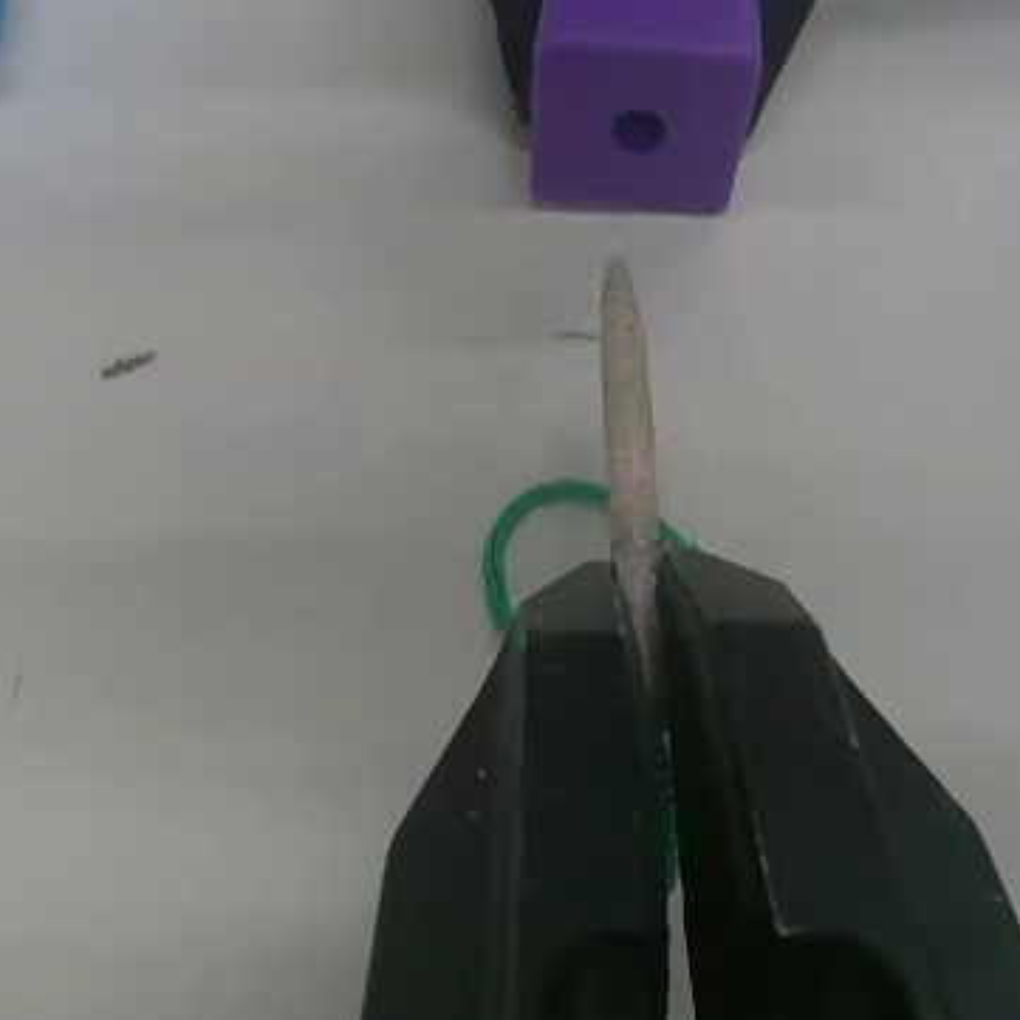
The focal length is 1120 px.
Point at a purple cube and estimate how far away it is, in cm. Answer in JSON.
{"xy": [645, 77], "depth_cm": 14.2}
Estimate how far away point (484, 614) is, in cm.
13.0
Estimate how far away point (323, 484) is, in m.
0.140
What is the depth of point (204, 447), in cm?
14.4
